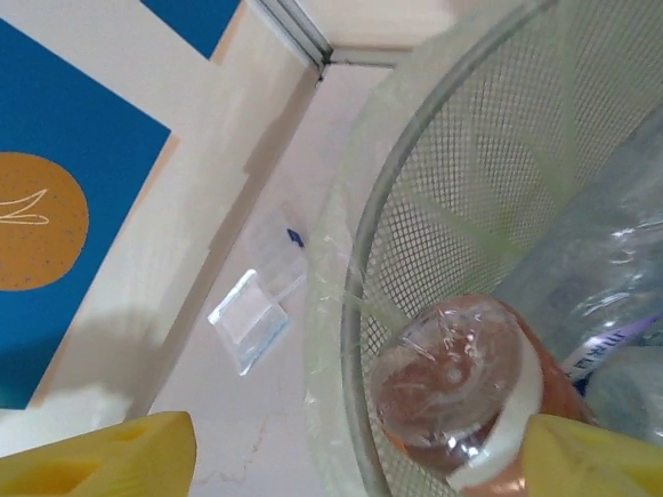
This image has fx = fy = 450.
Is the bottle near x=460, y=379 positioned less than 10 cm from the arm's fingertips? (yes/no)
Yes.

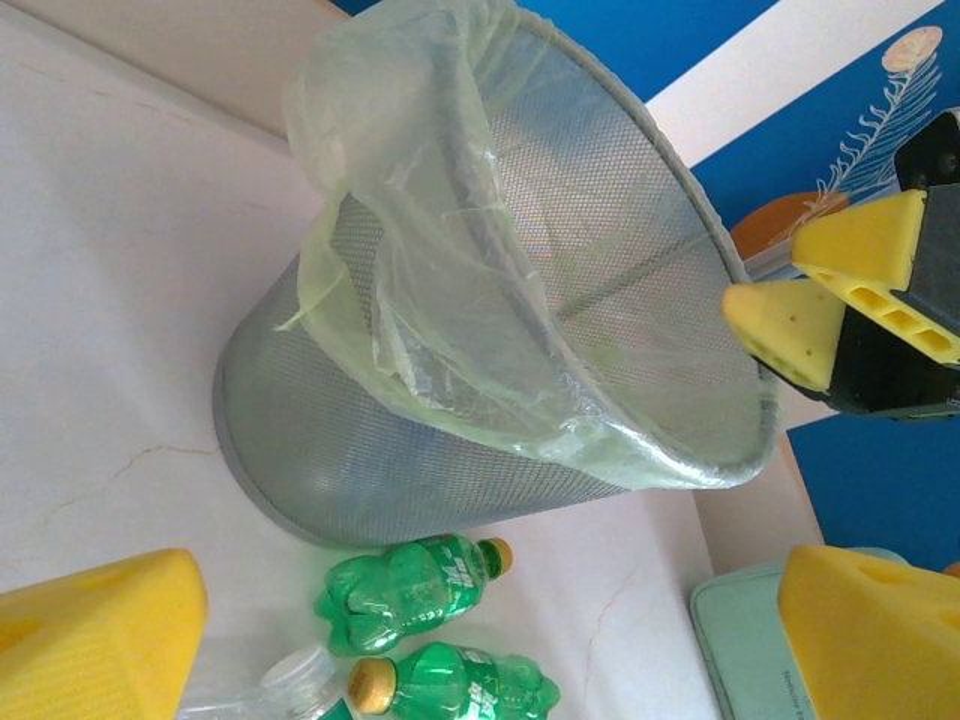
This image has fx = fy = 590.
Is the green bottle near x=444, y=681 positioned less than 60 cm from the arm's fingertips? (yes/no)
Yes.

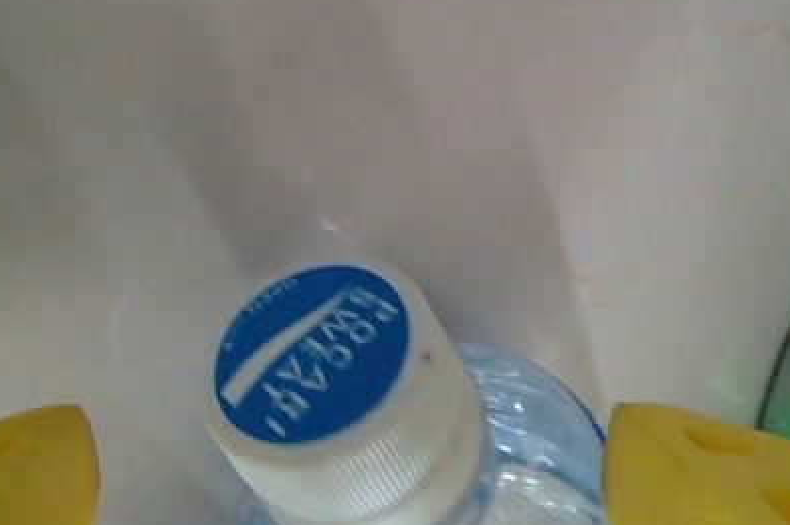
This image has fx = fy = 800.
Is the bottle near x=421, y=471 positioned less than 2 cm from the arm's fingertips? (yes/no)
Yes.

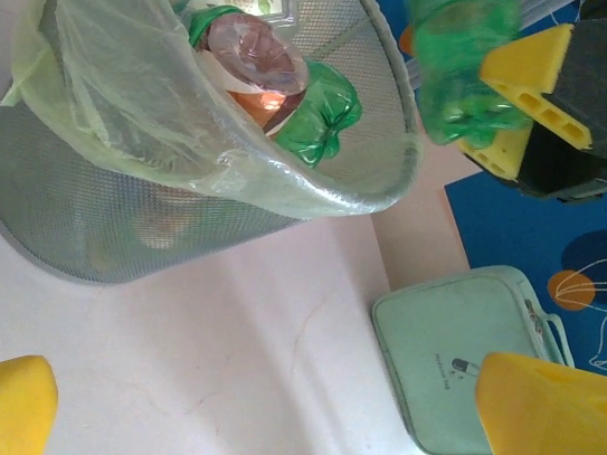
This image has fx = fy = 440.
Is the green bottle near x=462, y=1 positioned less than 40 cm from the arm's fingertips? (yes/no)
Yes.

